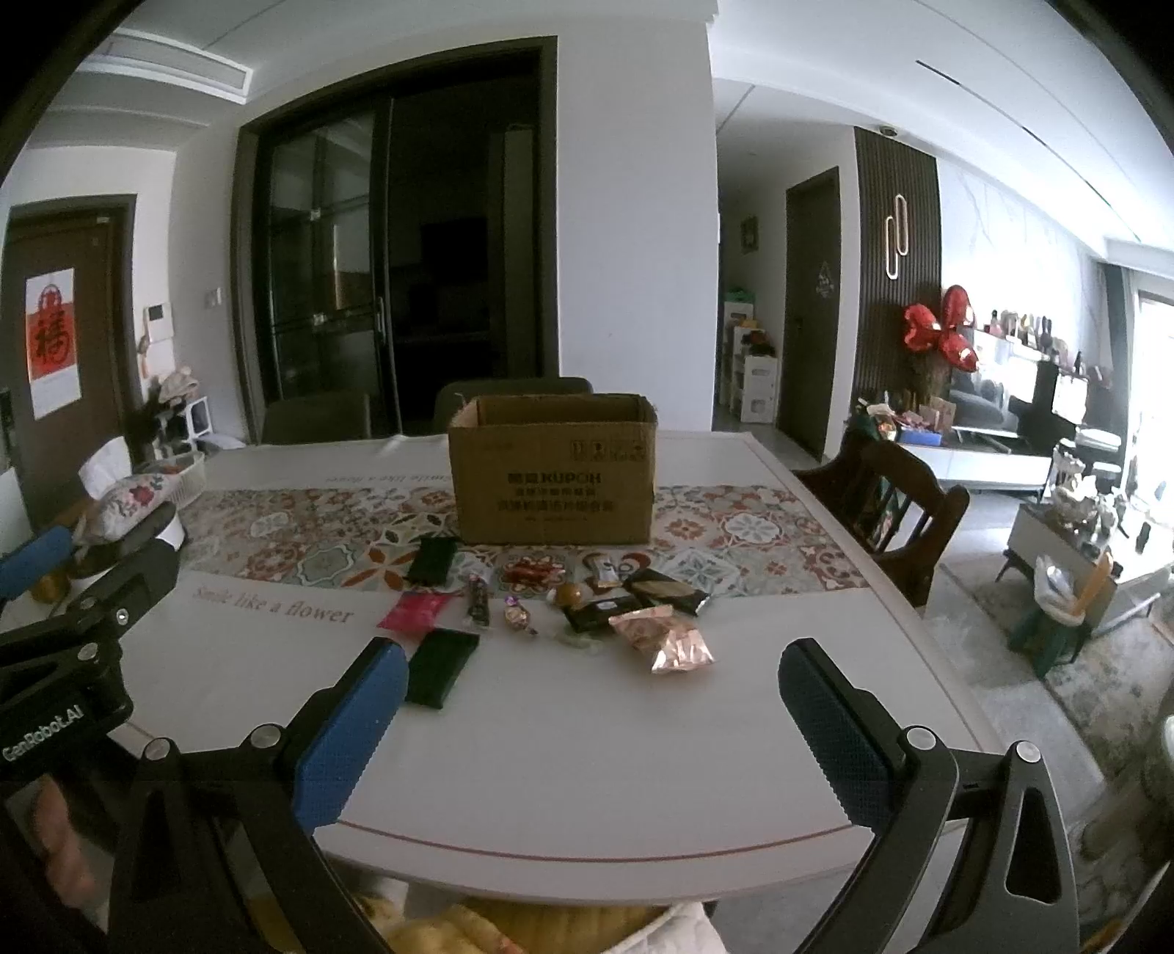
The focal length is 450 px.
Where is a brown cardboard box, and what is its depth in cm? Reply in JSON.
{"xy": [544, 468], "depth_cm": 48.7}
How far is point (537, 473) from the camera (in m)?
0.490
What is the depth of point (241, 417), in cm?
167.8
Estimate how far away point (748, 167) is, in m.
2.870
